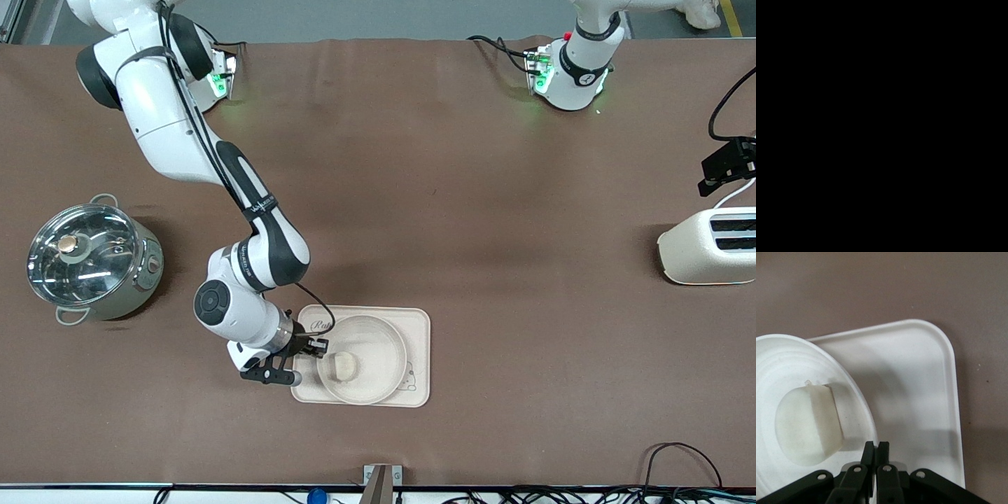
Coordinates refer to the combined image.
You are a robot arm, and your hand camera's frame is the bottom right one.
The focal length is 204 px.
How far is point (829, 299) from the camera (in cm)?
20.0
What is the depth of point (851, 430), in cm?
18.4
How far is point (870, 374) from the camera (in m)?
0.18
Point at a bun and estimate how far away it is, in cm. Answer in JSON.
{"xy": [808, 423], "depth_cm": 15.9}
